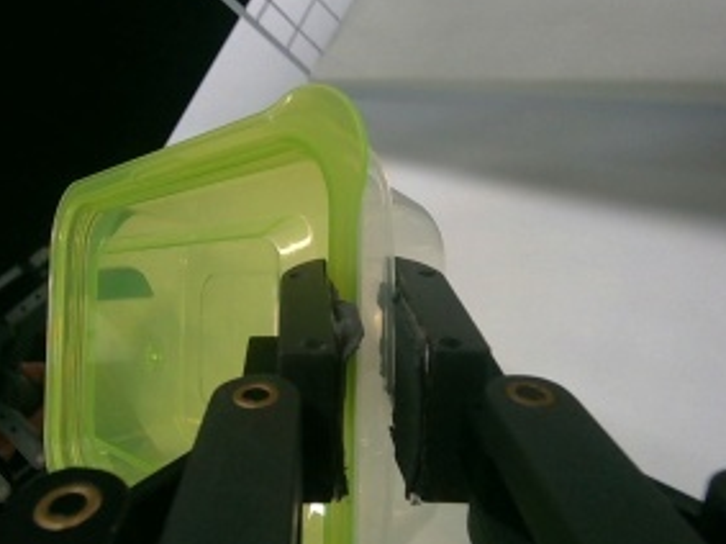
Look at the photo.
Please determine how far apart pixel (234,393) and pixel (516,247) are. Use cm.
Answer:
~17.4 centimeters
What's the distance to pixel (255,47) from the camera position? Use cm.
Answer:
~46.1 centimeters
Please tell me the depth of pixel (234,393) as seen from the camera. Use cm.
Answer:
~7.1 centimeters
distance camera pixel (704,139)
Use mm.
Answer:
~196 millimeters
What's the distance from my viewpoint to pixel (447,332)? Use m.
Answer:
~0.082 meters
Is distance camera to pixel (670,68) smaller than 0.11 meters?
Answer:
no
